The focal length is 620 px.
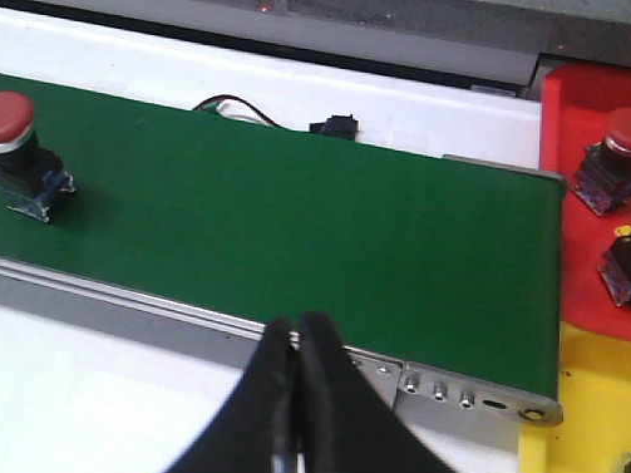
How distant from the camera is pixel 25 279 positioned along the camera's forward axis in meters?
0.374

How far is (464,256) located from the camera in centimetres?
36.5

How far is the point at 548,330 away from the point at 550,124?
215 mm

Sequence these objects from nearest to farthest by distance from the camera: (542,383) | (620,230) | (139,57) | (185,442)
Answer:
(542,383) < (185,442) < (620,230) < (139,57)

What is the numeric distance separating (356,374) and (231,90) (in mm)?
492

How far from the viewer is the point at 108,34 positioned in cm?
59.8

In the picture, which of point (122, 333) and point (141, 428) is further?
point (122, 333)

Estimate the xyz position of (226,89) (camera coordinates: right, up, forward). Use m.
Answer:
(-0.081, 0.134, 0.553)

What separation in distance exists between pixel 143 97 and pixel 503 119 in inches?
12.51

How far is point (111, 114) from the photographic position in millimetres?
433

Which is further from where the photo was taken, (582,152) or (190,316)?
(582,152)

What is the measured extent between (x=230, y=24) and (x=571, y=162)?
1.073ft

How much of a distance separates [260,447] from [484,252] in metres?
0.312

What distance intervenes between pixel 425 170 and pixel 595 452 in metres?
0.189

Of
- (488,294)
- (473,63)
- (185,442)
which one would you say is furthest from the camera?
(473,63)

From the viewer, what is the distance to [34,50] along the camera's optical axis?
58.2 centimetres

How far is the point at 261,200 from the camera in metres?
0.390

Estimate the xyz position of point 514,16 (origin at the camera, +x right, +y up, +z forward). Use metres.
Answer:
(0.155, 0.171, 0.480)

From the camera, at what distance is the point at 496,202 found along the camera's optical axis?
38.8 cm

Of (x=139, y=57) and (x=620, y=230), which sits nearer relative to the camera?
(x=620, y=230)

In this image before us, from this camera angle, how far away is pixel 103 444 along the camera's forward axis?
1.222 feet

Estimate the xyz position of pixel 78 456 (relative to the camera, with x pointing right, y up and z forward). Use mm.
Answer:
(-139, -128, 368)

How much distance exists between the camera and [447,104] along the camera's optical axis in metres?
0.543
